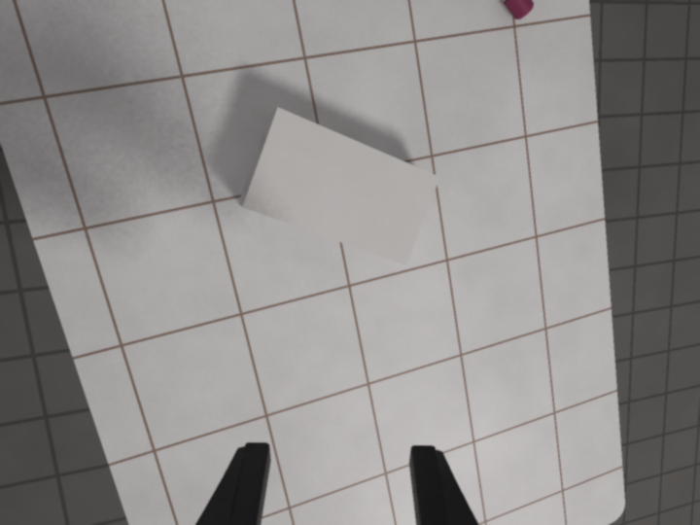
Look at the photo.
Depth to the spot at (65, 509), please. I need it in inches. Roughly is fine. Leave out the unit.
8
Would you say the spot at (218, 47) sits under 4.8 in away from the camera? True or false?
False.
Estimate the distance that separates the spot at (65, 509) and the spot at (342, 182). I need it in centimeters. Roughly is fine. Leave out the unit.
16
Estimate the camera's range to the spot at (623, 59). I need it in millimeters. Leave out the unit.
230
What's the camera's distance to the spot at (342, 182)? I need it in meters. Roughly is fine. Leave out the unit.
0.18
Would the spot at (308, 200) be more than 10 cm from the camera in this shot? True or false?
True.
